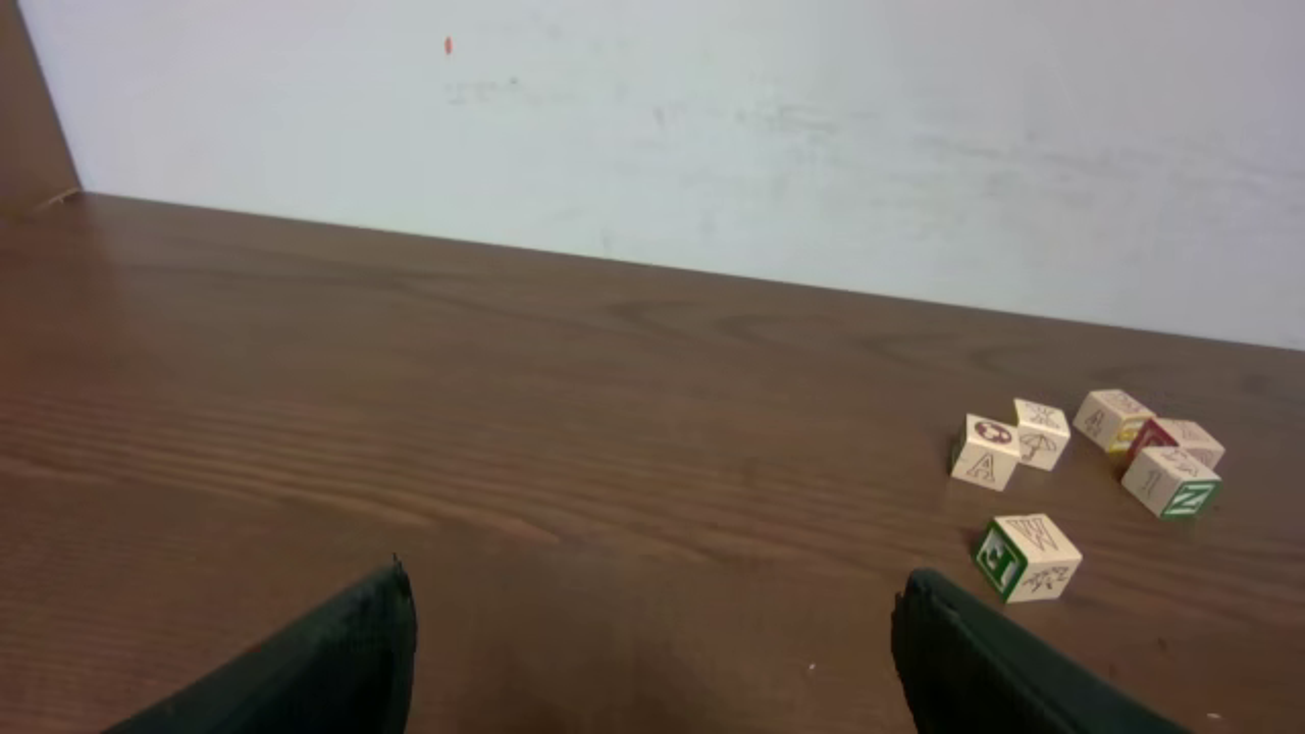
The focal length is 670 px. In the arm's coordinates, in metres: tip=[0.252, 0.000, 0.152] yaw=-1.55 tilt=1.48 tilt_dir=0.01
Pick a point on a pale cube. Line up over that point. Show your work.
Pale cube: pixel (1175, 486)
Where the gripper would land: below the image
Offset right in the image ~ 0.316 m
Offset up in the image ~ 0.224 m
Image right, in the arm's axes = (cos(yaw), sin(yaw)) = (cos(-1.55), sin(-1.55)) = (0.021, -1.000)
Image up, in the arm's axes = (-sin(yaw), cos(yaw)) = (1.000, 0.021)
Move = offset right * image right + offset up * image up = 0.316 * (0.021, -1.000) + 0.224 * (1.000, 0.021) = (0.231, -0.311) m
Target = tip + move = (0.252, 0.000) + (0.231, -0.311) = (0.483, -0.311) m
Distance to move = sqrt(0.231**2 + (-0.311)**2) = 0.387 m
Lined up already (within 0.02 m)? 0.387 >= 0.02, so no
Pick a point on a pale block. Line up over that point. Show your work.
Pale block: pixel (985, 451)
Where the gripper would land: below the image
Offset right in the image ~ 0.208 m
Offset up in the image ~ 0.238 m
Image right, in the arm's axes = (cos(yaw), sin(yaw)) = (cos(-1.55), sin(-1.55)) = (0.021, -1.000)
Image up, in the arm's axes = (-sin(yaw), cos(yaw)) = (1.000, 0.021)
Move = offset right * image right + offset up * image up = 0.208 * (0.021, -1.000) + 0.238 * (1.000, 0.021) = (0.242, -0.203) m
Target = tip + move = (0.252, 0.000) + (0.242, -0.203) = (0.494, -0.203) m
Distance to move = sqrt(0.242**2 + (-0.203)**2) = 0.316 m
Lined up already (within 0.02 m)? 0.316 >= 0.02, so no
